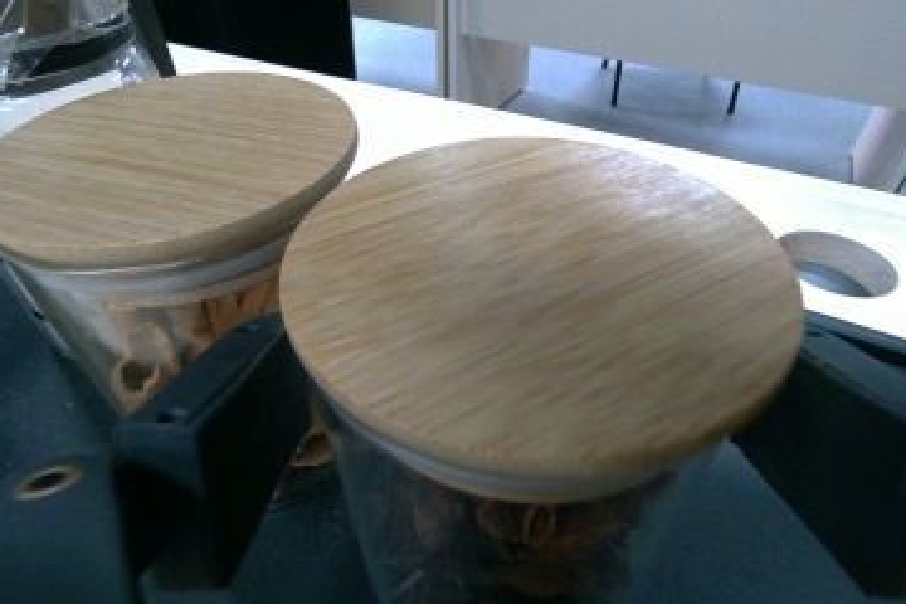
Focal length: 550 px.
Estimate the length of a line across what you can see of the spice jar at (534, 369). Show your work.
Physical span: about 5.0 cm
Endpoints: (308, 369), (786, 369)
Apparent span = 786 - 308 = 478 px
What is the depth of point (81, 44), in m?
0.116
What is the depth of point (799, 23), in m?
1.319
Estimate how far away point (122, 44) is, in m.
0.125
